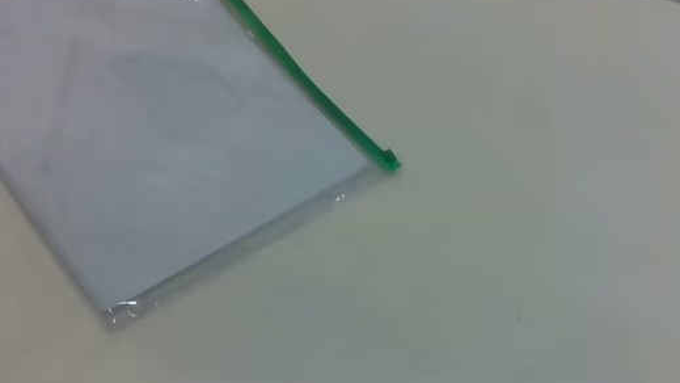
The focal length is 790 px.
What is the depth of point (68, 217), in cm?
54.5
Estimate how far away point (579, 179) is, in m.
0.608
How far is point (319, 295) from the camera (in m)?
0.532
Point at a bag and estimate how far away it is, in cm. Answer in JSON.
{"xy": [167, 144], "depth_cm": 58.5}
